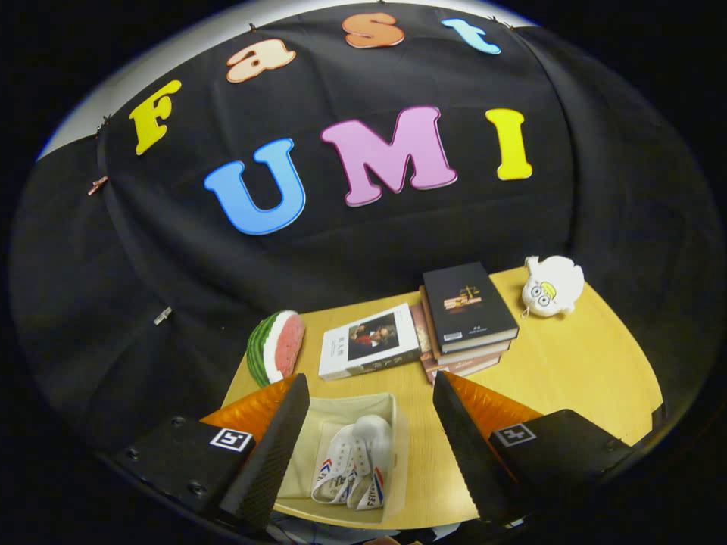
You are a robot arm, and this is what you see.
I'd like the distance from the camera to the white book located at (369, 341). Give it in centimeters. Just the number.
60.4
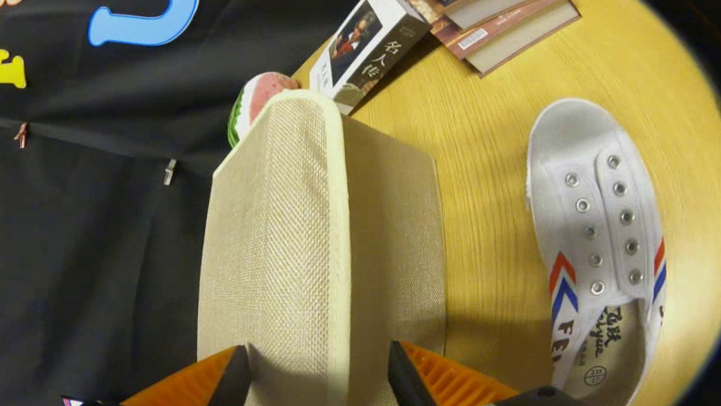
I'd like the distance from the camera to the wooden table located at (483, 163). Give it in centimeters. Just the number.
27.1
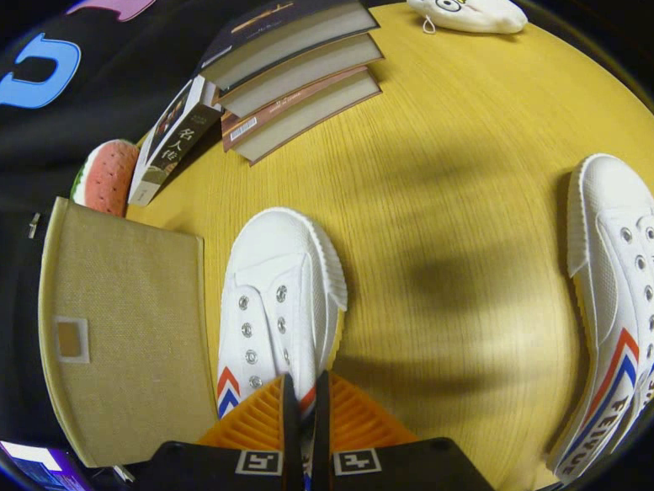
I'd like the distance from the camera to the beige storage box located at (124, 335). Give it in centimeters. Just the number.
17.8
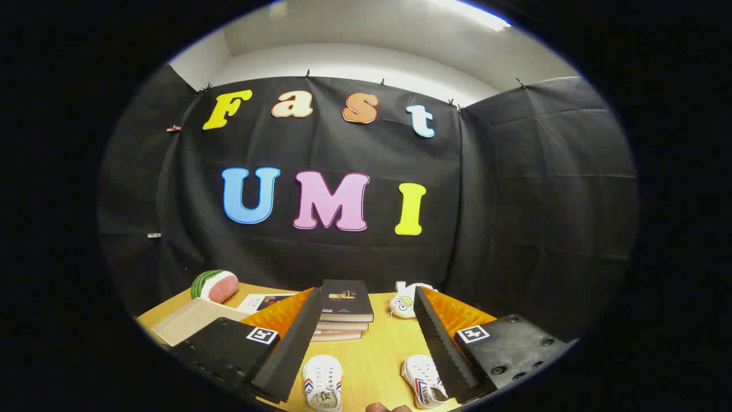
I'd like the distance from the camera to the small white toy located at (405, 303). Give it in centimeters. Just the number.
59.5
